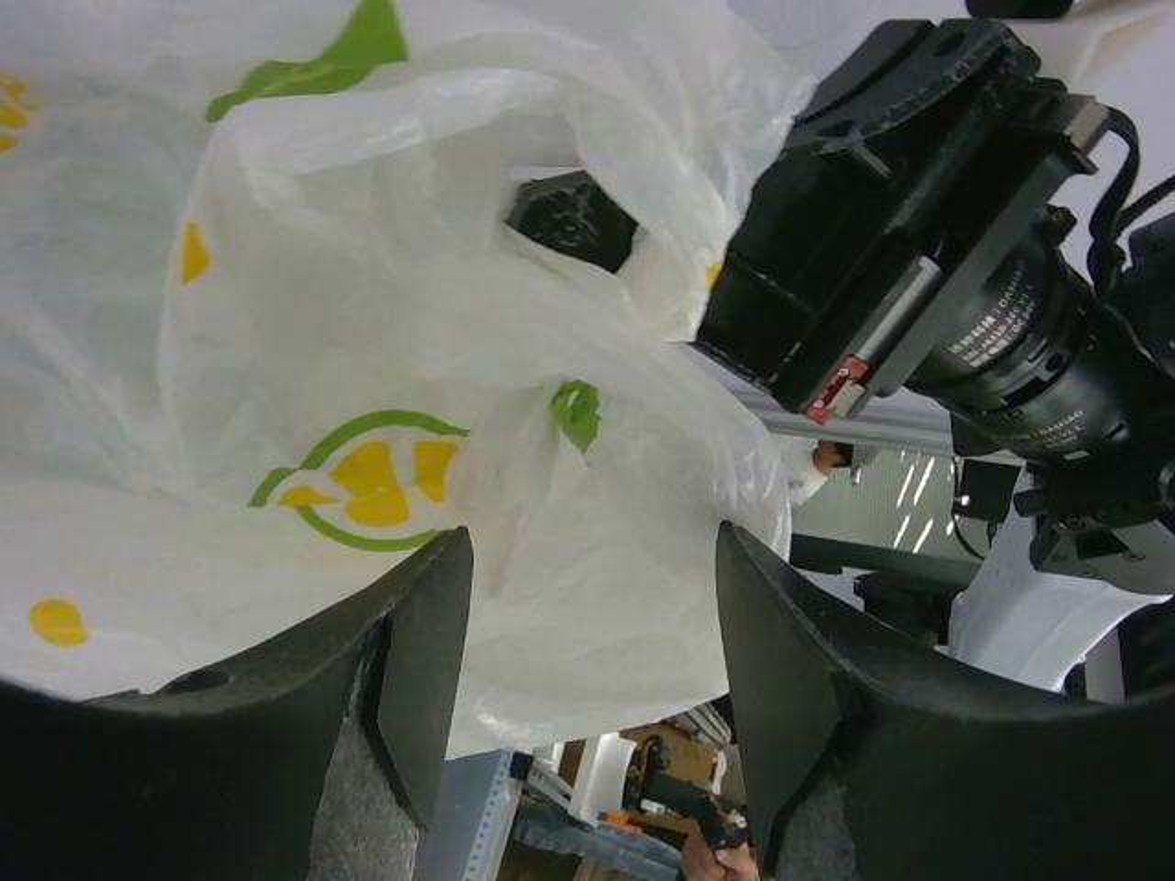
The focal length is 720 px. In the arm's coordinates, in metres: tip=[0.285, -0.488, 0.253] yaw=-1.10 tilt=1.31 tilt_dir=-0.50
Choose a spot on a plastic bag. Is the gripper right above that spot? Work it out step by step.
Plastic bag: pixel (290, 358)
Going straight down, the gripper lands at: (505, 522)
Offset right in the picture ≈ -0.002 m
Offset up in the picture ≈ 0.034 m
Picture right, in the arm's axes = (cos(yaw), sin(yaw)) = (cos(-1.10), sin(-1.10)) = (0.454, -0.891)
Picture up, in the arm's axes = (-sin(yaw), cos(yaw)) = (0.891, 0.454)
Move = offset right * picture right + offset up * picture up = -0.002 * (0.454, -0.891) + 0.034 * (0.891, 0.454) = (0.029, 0.017) m
Goal = tip + move = (0.285, -0.488) + (0.029, 0.017) = (0.314, -0.471) m
Distance to move = sqrt(0.029^2 + 0.017^2) = 0.034 m
Lined up (within 0.02 m)? 0.034 >= 0.02, so no
